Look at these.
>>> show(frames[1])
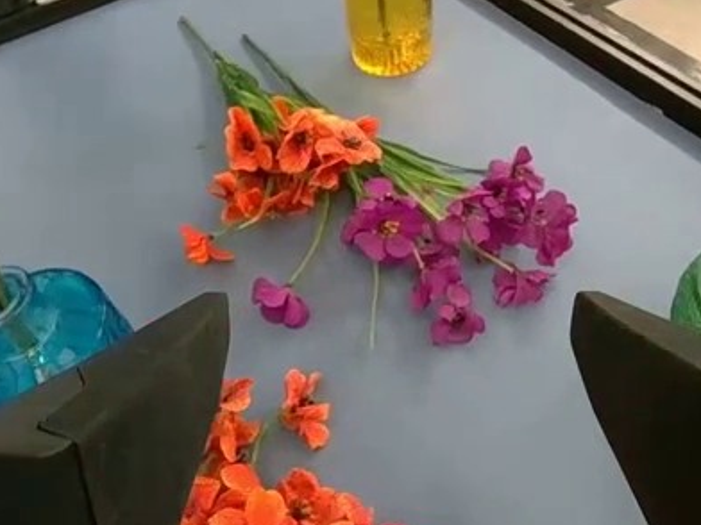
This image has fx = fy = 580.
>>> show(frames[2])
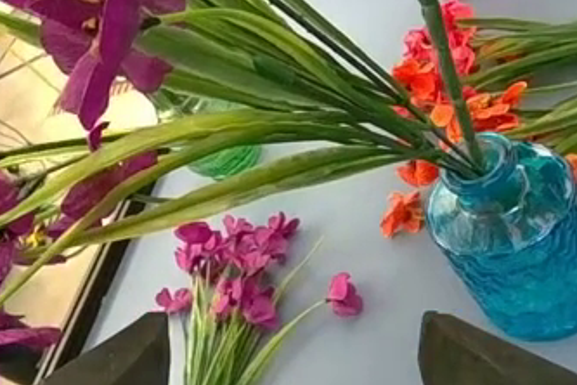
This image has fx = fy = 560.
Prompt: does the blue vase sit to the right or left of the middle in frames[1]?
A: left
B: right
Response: A

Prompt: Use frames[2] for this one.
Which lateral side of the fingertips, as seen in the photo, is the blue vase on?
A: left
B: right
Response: B

